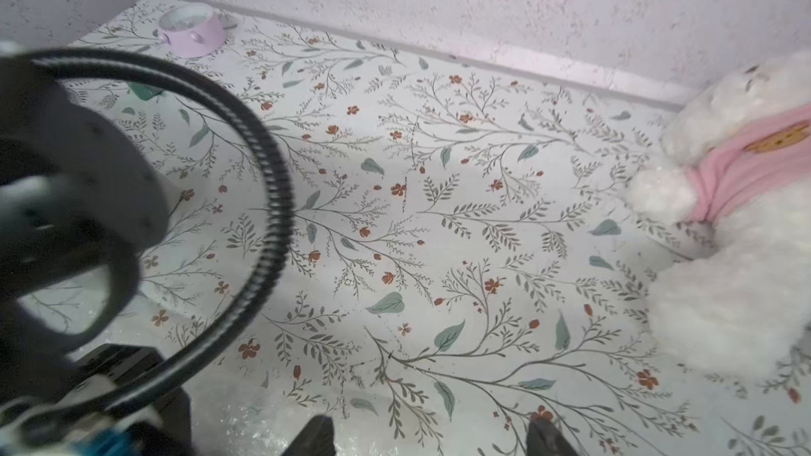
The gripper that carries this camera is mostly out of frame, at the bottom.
Seen from the wrist camera, the pink shirt at (807,159) is offset from the fingertips by 0.294 metres to the right.
For the arm to point straight at the pink shirt at (807,159), its up/down shift in the gripper's own frame is 0.029 metres up.
